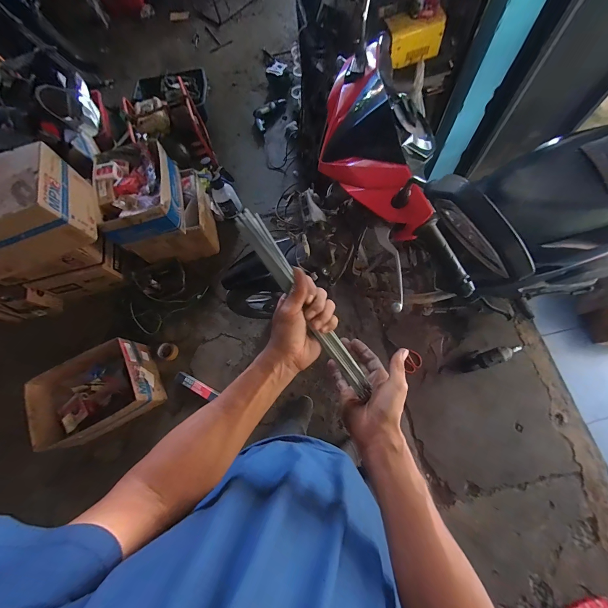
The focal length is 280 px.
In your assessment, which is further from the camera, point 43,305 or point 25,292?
point 43,305

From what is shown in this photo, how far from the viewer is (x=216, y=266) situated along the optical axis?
1.671m

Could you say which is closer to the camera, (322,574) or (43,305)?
(322,574)

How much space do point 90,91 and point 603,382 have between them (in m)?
3.565

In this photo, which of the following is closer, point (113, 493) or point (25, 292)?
point (113, 493)

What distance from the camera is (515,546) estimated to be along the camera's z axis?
1.146m

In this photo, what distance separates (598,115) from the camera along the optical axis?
1.548 metres

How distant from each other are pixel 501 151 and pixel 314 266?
131.7cm

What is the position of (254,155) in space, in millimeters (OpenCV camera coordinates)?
(-339, -1016, 1940)

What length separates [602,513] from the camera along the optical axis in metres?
1.181

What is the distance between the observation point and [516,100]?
4.022 feet

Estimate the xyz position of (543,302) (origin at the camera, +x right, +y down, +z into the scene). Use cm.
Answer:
(124.9, -0.5, 148.2)

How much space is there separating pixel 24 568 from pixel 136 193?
5.016 ft

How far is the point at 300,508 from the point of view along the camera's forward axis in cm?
33.4

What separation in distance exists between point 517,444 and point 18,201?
2.224m

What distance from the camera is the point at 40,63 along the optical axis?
4.317 ft

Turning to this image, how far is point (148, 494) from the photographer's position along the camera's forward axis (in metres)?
0.312

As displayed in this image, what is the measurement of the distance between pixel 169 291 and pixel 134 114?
1.091m

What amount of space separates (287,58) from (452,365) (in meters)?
2.480

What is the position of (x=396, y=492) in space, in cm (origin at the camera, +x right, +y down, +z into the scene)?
(10.8, 22.1, 33.4)

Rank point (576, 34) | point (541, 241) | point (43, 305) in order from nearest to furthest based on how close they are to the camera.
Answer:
point (541, 241), point (576, 34), point (43, 305)

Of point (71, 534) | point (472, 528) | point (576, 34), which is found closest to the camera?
point (71, 534)

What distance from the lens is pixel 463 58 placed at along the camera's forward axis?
107.6 cm
